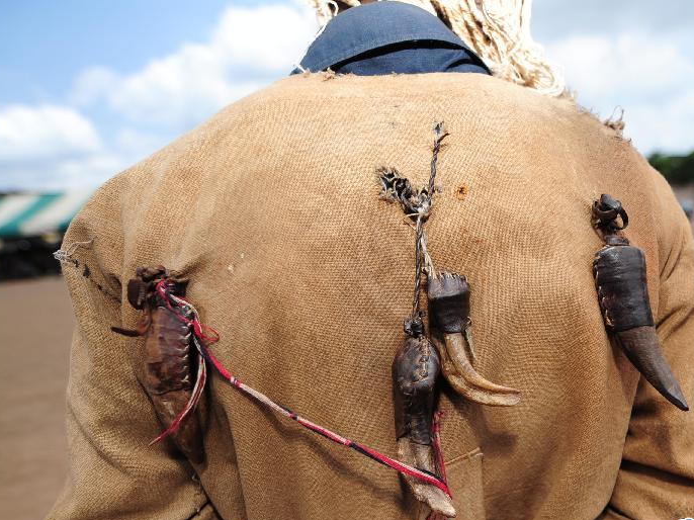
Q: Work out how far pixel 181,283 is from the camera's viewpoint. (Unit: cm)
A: 48.3
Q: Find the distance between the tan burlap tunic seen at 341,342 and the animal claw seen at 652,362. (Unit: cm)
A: 22.6
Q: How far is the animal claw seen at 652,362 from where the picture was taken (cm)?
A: 47.2
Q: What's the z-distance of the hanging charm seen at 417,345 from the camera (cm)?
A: 45.1
